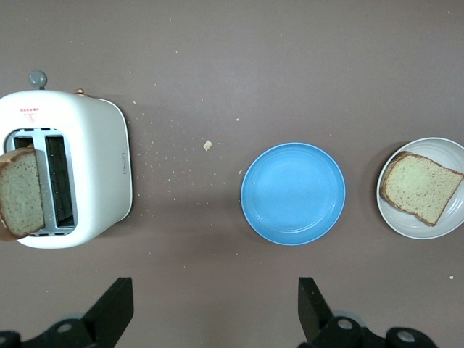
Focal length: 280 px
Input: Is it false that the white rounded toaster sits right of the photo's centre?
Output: Yes
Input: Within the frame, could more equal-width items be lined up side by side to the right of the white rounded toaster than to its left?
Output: Yes
